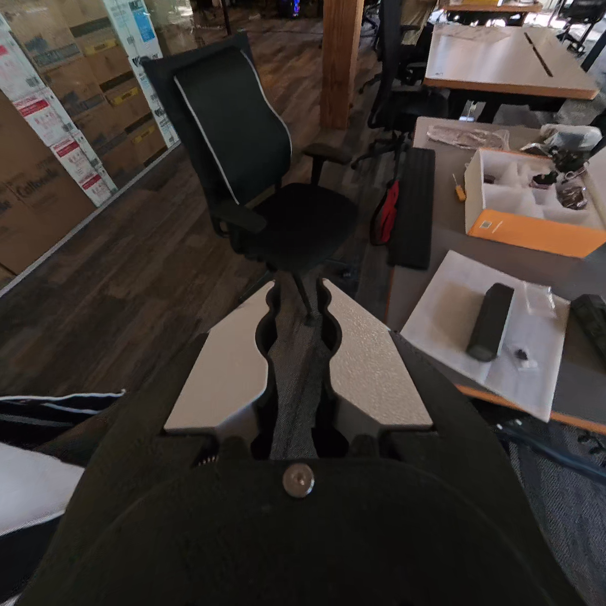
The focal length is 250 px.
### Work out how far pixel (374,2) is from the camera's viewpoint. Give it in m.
4.206 meters

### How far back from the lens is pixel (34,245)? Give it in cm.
163.5 centimeters

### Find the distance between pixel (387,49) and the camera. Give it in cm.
159.3 centimeters

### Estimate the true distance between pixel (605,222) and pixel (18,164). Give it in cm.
261.5 centimeters

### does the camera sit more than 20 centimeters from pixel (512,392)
Yes

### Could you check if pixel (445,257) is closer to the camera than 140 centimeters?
Yes

